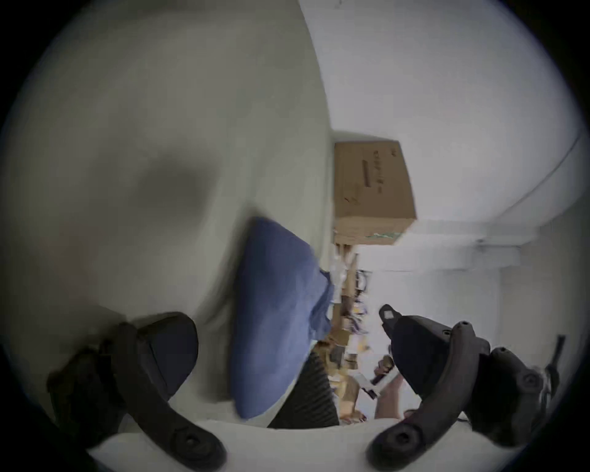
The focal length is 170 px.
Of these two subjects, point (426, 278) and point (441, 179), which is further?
point (426, 278)

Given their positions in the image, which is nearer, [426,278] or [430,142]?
[430,142]

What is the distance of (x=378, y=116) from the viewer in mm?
836

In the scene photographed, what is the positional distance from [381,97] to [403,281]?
3.289 meters

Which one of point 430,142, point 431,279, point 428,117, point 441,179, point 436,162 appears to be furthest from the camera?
point 431,279

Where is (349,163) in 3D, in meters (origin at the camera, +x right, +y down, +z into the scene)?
(0.344, -0.469, 1.013)

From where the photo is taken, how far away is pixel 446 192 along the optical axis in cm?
130.1

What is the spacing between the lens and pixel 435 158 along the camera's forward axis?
0.988 m

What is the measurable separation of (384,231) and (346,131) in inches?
28.20

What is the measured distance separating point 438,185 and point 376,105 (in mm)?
1054

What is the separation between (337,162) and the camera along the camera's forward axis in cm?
103.5

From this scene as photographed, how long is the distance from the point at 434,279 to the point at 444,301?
577 millimetres

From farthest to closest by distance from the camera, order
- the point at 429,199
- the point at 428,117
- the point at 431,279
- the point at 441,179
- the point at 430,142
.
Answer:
the point at 431,279 → the point at 429,199 → the point at 441,179 → the point at 430,142 → the point at 428,117

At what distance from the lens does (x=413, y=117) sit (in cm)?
75.1

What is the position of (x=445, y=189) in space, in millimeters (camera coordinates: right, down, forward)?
(1481, -467, 1272)

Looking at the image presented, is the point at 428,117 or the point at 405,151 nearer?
the point at 428,117

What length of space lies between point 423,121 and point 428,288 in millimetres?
3332

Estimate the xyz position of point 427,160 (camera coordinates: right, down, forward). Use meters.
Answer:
(1.051, -0.604, 1.040)

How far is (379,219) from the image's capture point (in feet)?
2.895

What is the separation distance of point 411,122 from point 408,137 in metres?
0.136

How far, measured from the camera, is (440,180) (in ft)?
3.892

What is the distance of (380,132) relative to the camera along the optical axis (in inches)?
37.58

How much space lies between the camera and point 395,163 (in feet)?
3.065
